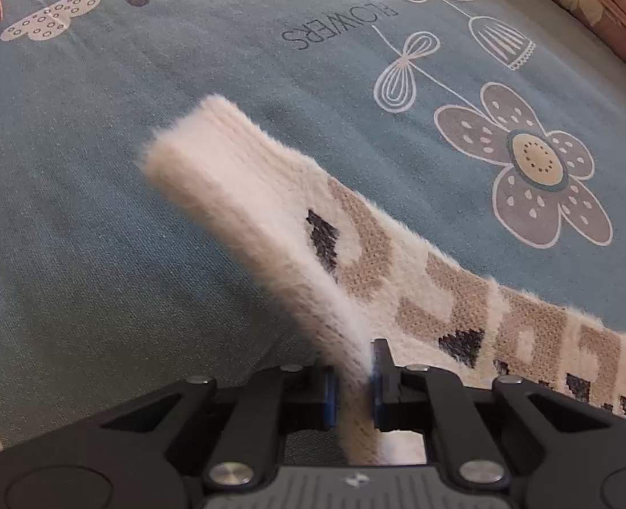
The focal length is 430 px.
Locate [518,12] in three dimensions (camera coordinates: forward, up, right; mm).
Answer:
(475, 341, 280)

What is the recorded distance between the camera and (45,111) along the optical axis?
25.2 centimetres

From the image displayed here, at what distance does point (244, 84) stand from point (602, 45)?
62.2cm

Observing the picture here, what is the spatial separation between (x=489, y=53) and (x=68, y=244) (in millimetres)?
413

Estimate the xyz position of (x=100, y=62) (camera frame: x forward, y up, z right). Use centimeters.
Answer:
(28.3, 14.9, -17.3)

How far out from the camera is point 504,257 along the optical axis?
0.254 meters

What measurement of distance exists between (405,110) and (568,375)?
220mm

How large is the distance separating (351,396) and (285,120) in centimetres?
21.1

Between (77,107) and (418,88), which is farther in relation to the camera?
(418,88)

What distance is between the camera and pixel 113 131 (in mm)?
250

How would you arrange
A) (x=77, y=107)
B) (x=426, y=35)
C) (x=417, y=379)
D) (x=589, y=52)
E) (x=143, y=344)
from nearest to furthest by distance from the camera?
(x=417, y=379) → (x=143, y=344) → (x=77, y=107) → (x=426, y=35) → (x=589, y=52)

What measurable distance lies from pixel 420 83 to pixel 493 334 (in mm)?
224

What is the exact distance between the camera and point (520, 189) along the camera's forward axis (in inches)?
11.46

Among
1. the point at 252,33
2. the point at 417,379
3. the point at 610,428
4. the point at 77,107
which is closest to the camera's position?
the point at 610,428

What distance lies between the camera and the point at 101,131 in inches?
9.80

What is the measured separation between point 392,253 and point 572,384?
129 mm

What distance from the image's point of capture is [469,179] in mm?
282

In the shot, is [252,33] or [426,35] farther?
[426,35]

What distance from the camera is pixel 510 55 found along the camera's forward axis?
39.0cm

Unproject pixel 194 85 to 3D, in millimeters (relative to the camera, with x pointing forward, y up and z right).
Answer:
(280, 119, -87)

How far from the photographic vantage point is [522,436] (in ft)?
0.221

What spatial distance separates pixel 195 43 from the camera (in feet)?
1.003

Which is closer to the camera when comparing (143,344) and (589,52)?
(143,344)
